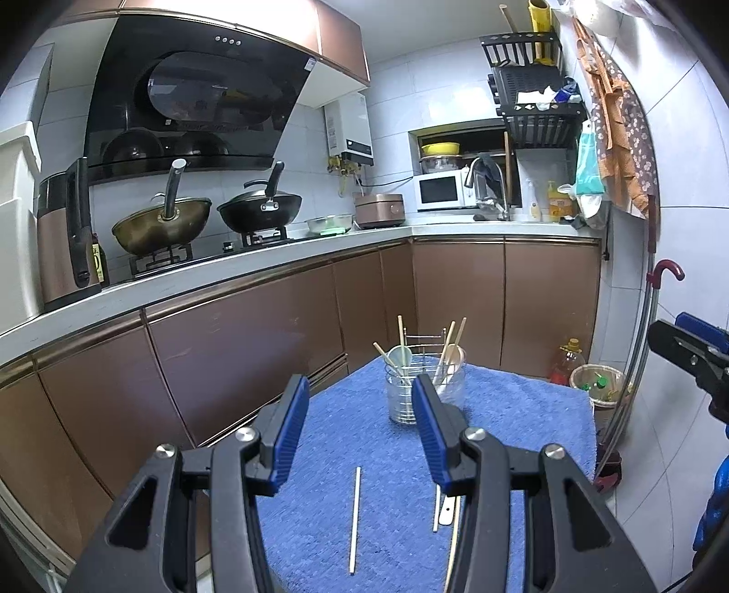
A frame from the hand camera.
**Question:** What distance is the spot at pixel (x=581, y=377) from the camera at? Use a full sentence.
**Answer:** The z-distance from the camera to the spot at pixel (x=581, y=377) is 31.1 in.

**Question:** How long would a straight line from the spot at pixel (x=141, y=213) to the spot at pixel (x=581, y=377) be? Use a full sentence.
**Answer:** Taking depth into account, the spot at pixel (x=141, y=213) and the spot at pixel (x=581, y=377) are 58.3 in apart.

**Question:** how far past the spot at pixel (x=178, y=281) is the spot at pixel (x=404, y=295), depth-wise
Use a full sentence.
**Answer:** The depth of the spot at pixel (x=404, y=295) exceeds that of the spot at pixel (x=178, y=281) by 32.2 in.

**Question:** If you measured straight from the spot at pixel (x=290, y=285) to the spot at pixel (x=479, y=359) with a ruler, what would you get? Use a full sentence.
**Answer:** As the crow flies, the spot at pixel (x=290, y=285) to the spot at pixel (x=479, y=359) is 39.7 in.

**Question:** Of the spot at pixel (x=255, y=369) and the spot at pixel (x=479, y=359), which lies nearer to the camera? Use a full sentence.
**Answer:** Between the spot at pixel (x=255, y=369) and the spot at pixel (x=479, y=359), the one that comes first in depth is the spot at pixel (x=255, y=369).

